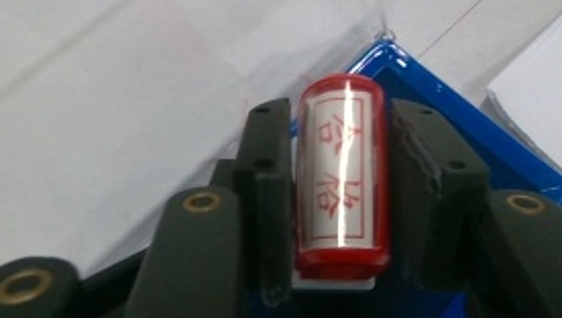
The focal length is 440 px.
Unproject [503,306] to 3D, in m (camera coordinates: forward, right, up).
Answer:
(0.066, 0.035, -0.023)

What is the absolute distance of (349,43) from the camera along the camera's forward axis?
0.175 m

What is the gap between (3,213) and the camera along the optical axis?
0.157 metres

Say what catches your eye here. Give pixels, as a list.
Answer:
- clear plastic lid (131, 47)
- flat blue ink pad tray (448, 107)
- small red cylindrical stamp (341, 180)

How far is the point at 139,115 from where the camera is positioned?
0.552 feet

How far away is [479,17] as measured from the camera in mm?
177

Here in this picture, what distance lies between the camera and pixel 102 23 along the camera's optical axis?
184 millimetres

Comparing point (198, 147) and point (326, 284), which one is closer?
point (326, 284)

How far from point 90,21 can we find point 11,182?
7.1 cm

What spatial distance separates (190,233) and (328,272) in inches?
1.55

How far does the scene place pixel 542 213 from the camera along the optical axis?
7.3 centimetres

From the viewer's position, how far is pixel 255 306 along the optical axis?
126 mm

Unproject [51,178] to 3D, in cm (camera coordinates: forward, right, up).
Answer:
(16.1, -8.1, -0.7)

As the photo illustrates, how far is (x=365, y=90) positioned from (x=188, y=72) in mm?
88

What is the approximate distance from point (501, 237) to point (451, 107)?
0.087 meters

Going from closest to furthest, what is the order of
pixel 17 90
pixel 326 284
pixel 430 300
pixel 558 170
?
pixel 326 284 → pixel 430 300 → pixel 558 170 → pixel 17 90

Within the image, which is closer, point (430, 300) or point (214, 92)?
point (430, 300)

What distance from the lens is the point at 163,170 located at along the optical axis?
0.160m
